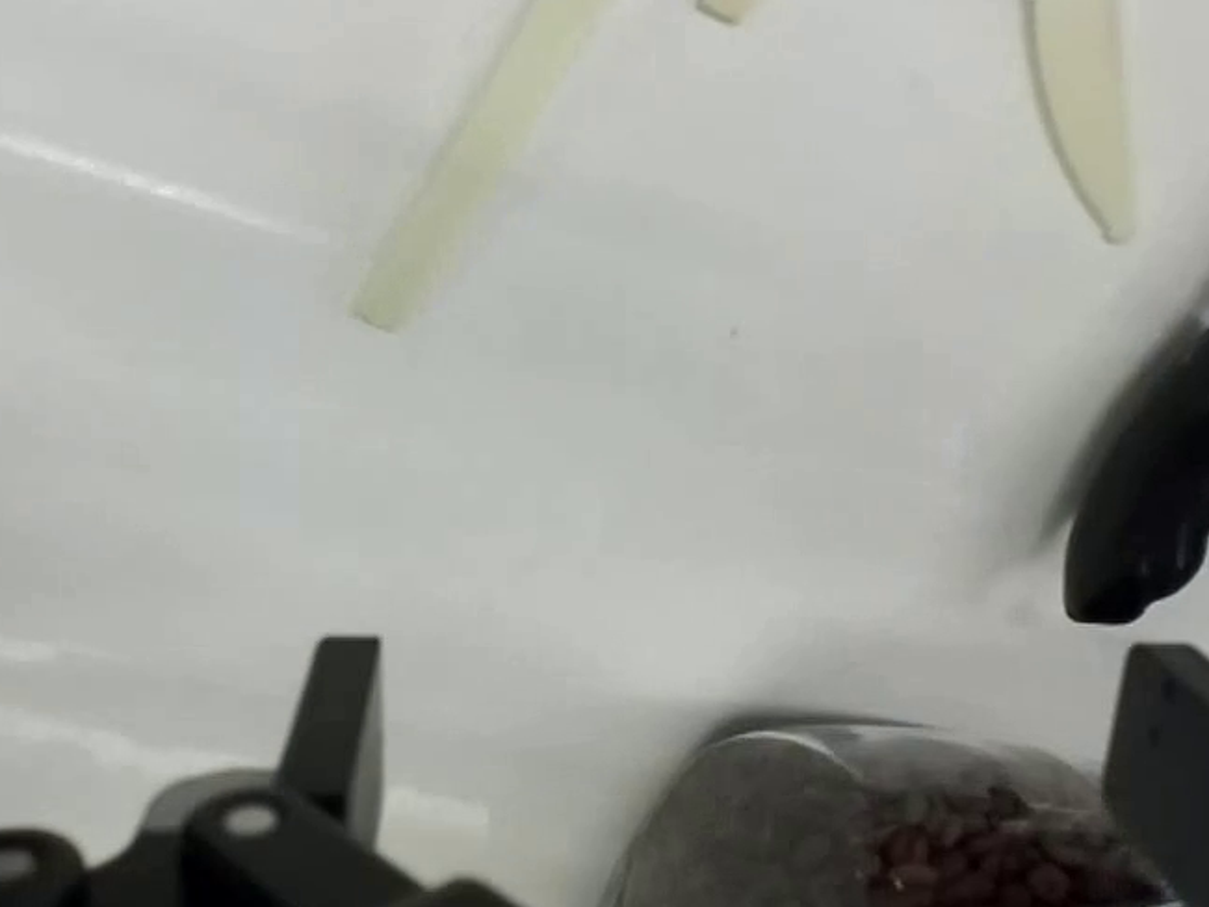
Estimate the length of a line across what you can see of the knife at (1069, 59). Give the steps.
True size ≈ 1.9 cm
Opposite edges: (1030, 63), (1124, 55)
Size in pixels = √((1124 − 1030)² + (63 − 55)²) = 94 px
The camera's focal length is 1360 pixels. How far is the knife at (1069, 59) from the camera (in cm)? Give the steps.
Distance = focal length × true size / size in pixels = 1360 × 1.9 / 94 = 27.5 cm
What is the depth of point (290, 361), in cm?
29.3
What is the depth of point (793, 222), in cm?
28.6
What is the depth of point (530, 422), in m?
0.307
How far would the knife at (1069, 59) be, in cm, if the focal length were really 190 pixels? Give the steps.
Distance = focal length × true size / size in pixels = 190 × 1.9 / 94 = 3.8 cm
